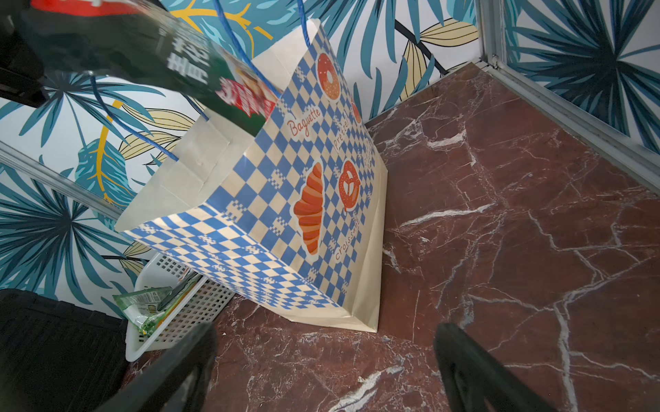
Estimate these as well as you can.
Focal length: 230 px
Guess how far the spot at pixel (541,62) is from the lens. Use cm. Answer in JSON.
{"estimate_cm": 42.1}
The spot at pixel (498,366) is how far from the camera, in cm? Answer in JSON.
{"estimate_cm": 6.8}
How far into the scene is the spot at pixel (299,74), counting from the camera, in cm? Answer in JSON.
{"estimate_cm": 20.0}
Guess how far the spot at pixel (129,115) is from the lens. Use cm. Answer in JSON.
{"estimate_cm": 61.6}
